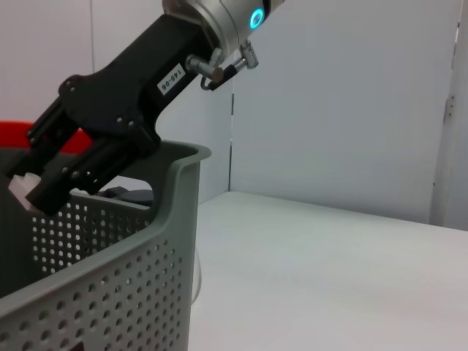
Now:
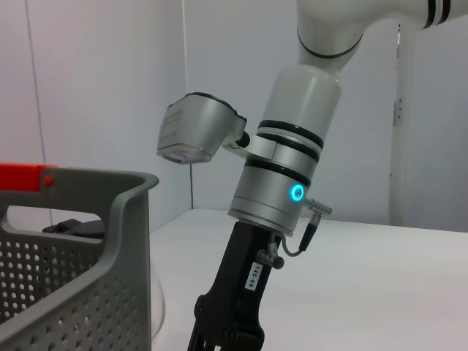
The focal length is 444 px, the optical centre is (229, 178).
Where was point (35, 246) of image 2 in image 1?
[85, 208]
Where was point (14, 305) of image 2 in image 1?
[60, 262]
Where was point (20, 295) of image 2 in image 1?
[67, 254]
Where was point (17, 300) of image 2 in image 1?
[64, 258]
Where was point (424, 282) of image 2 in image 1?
[463, 282]
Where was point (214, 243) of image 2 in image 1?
[250, 225]
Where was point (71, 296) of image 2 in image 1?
[128, 250]
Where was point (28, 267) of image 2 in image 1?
[77, 227]
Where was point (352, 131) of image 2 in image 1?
[399, 126]
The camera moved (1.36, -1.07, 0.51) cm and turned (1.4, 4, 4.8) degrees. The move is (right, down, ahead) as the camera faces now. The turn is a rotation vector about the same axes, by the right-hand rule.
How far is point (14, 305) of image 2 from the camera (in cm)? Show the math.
In image 1: (60, 262)
Lens distortion: small
Without the rotation = (60, 262) rotated by (-1.4, -4, -4.8) degrees = (31, 292)
Shift in x = 31 − 14 = 17 px
Pixels from centre = 31 − 229 = -198 px
Depth = (focal length × move right − pixels from centre × move ahead) ÷ shift = (444 × 1.36 − (-198) × 0.51) ÷ 17 = (603.84 − (-100.98)) ÷ 17 = 704.82 ÷ 17 = 41.5 cm
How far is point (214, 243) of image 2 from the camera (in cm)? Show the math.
In image 1: (250, 225)
Lens distortion: small
Without the rotation = (250, 225) rotated by (-1.4, -4, -4.8) degrees = (223, 235)
Shift in x = 223 − 214 = 9 px, too small to triangulate
Estimated depth ≈ 72.3 cm
